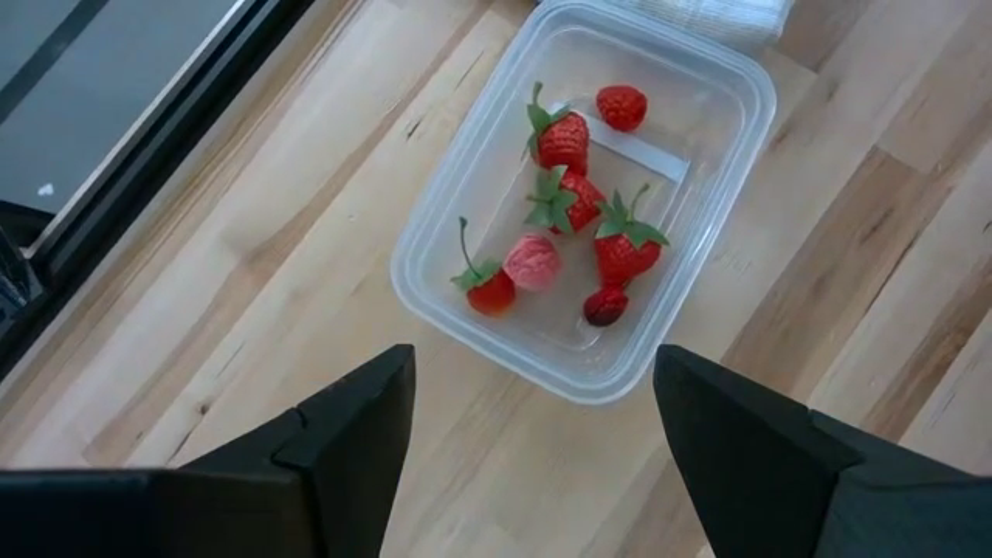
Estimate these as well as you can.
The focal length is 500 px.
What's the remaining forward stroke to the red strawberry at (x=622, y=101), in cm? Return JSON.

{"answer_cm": 18.4}

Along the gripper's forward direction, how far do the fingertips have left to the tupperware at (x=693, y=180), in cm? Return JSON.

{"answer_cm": 17.7}

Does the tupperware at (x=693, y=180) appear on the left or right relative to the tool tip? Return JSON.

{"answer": "right"}

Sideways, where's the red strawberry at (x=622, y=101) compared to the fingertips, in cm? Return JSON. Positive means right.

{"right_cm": 5.4}

